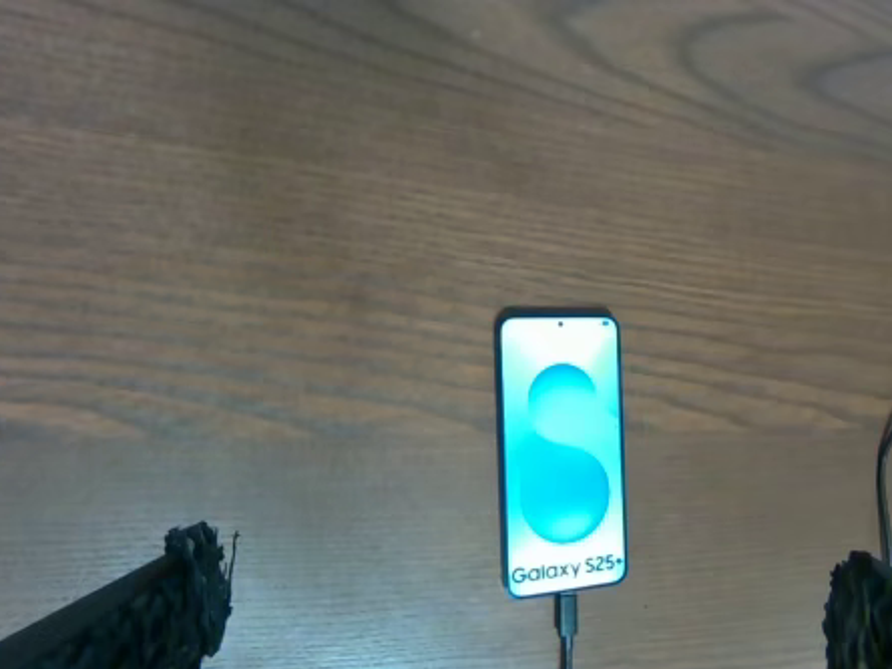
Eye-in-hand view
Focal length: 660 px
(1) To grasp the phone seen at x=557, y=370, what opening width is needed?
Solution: Around 7.5cm
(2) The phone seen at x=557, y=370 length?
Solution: Around 16.0cm
